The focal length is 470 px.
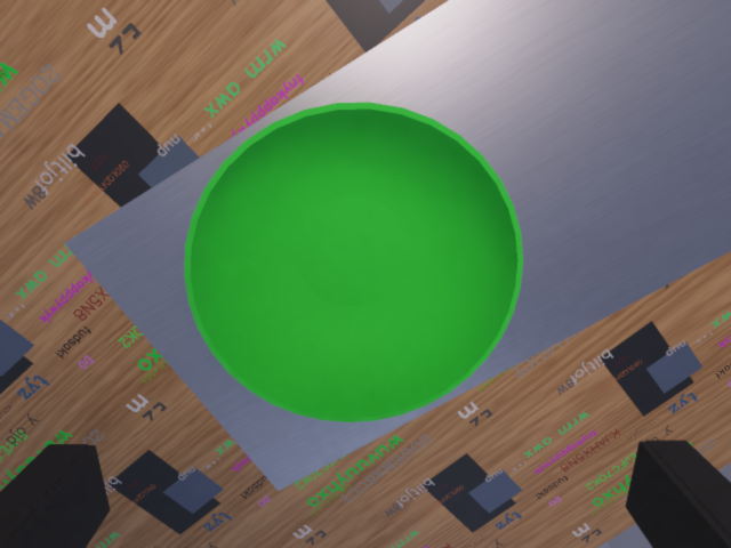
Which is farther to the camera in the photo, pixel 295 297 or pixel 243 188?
pixel 295 297

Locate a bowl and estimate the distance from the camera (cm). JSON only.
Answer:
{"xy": [353, 262], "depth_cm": 29.4}

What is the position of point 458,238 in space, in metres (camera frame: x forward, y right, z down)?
(0.281, 0.056, -0.022)

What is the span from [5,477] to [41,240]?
0.185m

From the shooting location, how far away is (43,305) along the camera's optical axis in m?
0.292

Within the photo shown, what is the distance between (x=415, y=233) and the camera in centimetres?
29.1

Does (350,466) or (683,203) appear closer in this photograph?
(683,203)

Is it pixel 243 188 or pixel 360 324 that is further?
pixel 360 324

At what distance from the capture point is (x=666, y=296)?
0.325 meters

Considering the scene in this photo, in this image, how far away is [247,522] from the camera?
14.30 inches

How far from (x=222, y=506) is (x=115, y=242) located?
21.4cm

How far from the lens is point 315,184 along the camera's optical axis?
274mm

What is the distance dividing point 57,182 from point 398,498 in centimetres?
32.1

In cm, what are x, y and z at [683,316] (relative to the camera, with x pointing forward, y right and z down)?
(33.2, 22.6, 3.0)

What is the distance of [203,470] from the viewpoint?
344 millimetres

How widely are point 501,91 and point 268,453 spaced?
29.0 centimetres

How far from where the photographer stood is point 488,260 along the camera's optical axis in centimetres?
27.1

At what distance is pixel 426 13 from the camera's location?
0.835 ft
